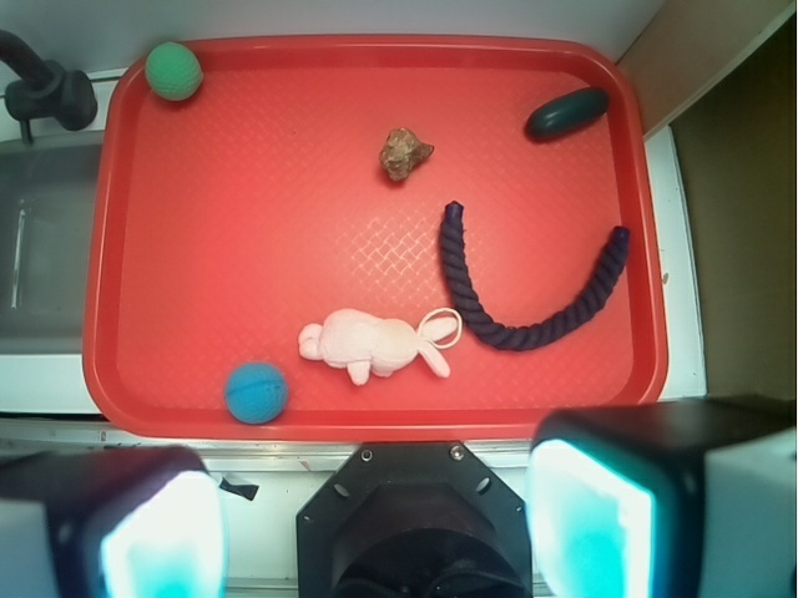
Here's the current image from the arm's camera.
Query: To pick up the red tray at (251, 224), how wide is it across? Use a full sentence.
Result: The red tray at (251, 224) has a width of 407 millimeters.
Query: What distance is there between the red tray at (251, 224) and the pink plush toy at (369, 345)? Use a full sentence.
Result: Measured in 3D, the distance from the red tray at (251, 224) to the pink plush toy at (369, 345) is 126 millimeters.
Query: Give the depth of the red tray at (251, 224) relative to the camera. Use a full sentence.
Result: The camera depth at the red tray at (251, 224) is 298 millimeters.
